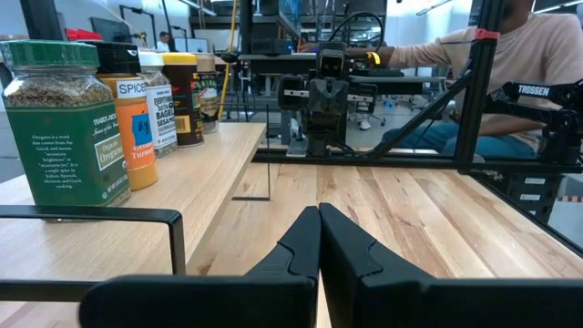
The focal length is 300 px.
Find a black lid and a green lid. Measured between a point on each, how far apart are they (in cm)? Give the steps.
Black lid: at (118, 54), depth: about 20.6 cm
Green lid: at (25, 53), depth: about 15.4 cm
Difference in the image plane: about 2.7 cm
Depth difference = 20.6 - 15.4 = 5.2 cm
Total distance = sqrt(difference in the image plane^2 + depth difference^2) = sqrt(2.7^2 + 5.2^2) = 5.9 cm
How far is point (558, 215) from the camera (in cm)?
75.6
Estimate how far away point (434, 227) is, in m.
0.476
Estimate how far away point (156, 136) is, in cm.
30.6
